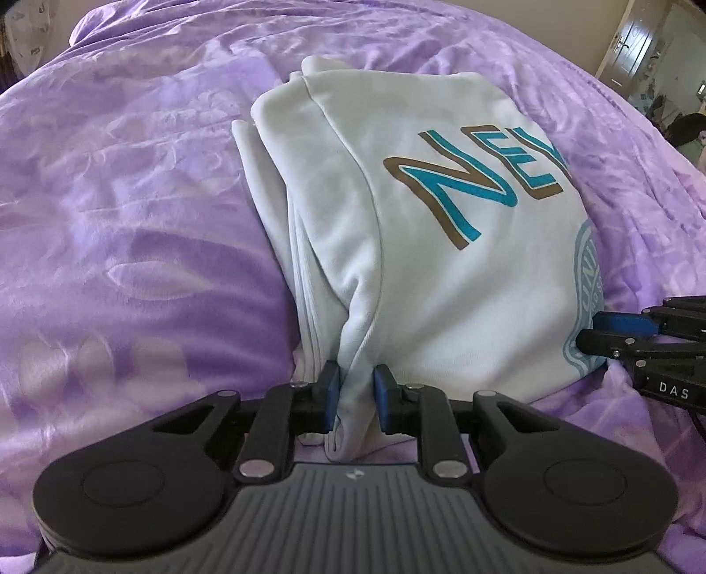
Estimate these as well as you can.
<question>From where the camera sits, does the purple bedspread near 133,220 lie nearer than pixel 300,106? (yes/no)</question>
<answer>yes</answer>
<question>Less than 10 inches between the lens and the white T-shirt near 440,265? (yes/no)</question>
<answer>yes</answer>
<question>I'd like to know the distance between the white T-shirt near 440,265 and the purple bedspread near 133,220. [inches]</question>
<answer>6.9 inches</answer>
<question>Tell me how much more distant pixel 525,170 is than pixel 279,412. [inches]</question>
<answer>5.2 inches</answer>
<question>Which one is farther, camera-wise: pixel 163,58 or pixel 435,266?</question>
<answer>pixel 163,58</answer>
<question>Please give distance of pixel 300,106 from pixel 435,266. [inches]</question>
<answer>5.6 inches</answer>
<question>Give the depth of pixel 416,334 relative to the camera. [inches]</question>
<answer>5.8 inches</answer>
<question>Pixel 163,58 to pixel 525,170, how far, in inches?</question>
<answer>15.6 inches</answer>
